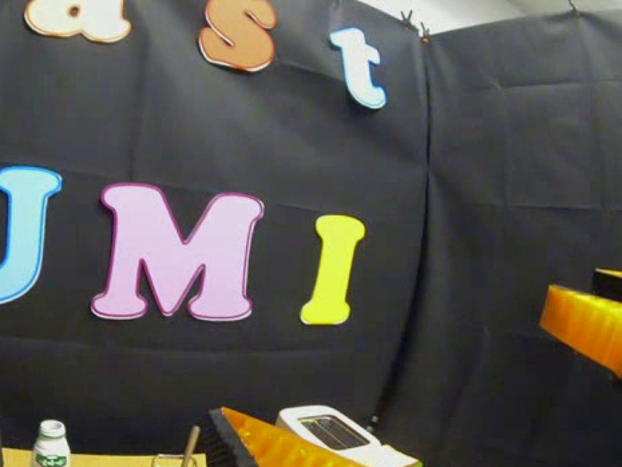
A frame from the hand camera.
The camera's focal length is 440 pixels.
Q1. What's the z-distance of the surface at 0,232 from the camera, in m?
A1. roughly 0.627 meters

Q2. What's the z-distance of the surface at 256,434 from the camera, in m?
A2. roughly 0.128 meters

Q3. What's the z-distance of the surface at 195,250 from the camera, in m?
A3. roughly 0.862 meters

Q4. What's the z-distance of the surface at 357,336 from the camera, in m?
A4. roughly 1.144 meters

